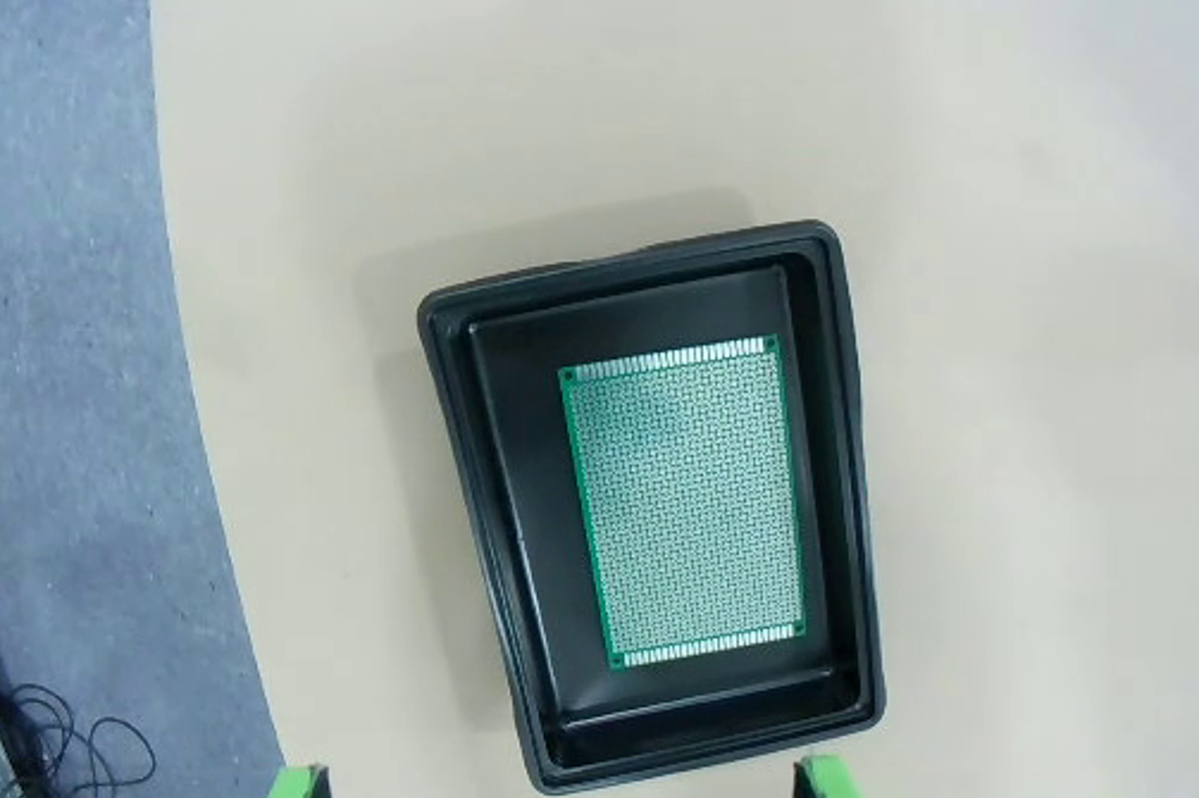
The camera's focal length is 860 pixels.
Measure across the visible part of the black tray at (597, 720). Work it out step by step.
Real size ≈ 13.3 cm
Edge pixels: (478, 543), (862, 471)
Apparent size = √((862 − 478)² + (543 − 471)²) = 391 px
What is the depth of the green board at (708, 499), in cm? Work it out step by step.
Real size ≈ 7.8 cm
Edge pixels: (586, 518), (793, 486)
Apparent size = √((793 − 586)² + (518 − 486)²) = 209 px
Distance from the camera = focal length × real size / apparent size = 860 × 7.8 / 209 = 32.1 cm
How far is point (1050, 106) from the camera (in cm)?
26.9
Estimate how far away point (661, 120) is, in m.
0.27
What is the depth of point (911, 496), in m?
0.32
